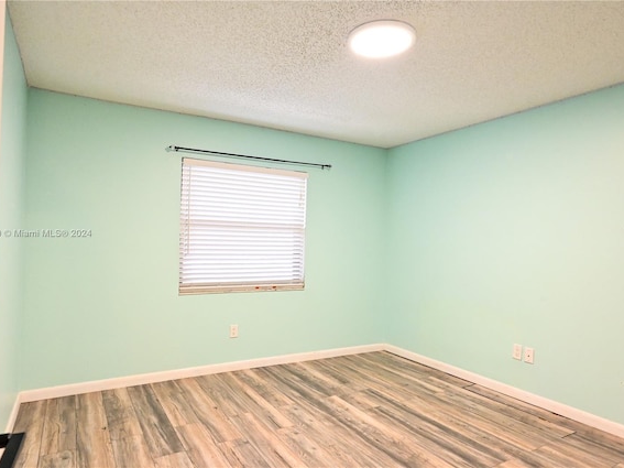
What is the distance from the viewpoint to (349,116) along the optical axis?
137 inches

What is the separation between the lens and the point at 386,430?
8.49ft

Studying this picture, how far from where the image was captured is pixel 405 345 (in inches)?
169

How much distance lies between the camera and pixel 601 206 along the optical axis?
2758mm

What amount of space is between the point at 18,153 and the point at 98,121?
0.80m

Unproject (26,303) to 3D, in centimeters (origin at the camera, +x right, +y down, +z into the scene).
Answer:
(-211, 51, 285)

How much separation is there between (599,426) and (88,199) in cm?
406

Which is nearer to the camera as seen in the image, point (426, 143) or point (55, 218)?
point (55, 218)

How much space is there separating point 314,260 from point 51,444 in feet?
8.61

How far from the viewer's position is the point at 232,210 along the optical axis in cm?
368

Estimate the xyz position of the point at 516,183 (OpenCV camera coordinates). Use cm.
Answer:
(170, -42, 329)

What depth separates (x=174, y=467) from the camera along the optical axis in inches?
81.7

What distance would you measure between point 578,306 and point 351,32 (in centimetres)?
246

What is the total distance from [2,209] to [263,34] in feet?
5.37

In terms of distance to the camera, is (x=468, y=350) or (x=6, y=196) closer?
(x=6, y=196)

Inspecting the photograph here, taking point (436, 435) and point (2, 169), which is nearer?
point (2, 169)

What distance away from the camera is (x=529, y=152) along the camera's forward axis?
320 cm

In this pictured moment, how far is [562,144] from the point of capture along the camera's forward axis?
9.80ft

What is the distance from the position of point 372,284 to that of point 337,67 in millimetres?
2679

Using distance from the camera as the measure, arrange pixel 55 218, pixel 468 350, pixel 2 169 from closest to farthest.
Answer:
pixel 2 169
pixel 55 218
pixel 468 350

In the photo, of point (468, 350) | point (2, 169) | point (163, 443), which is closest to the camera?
point (2, 169)

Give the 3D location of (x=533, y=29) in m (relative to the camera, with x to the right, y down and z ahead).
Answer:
(1.13, -1.05, 2.03)

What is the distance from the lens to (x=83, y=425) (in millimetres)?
2496
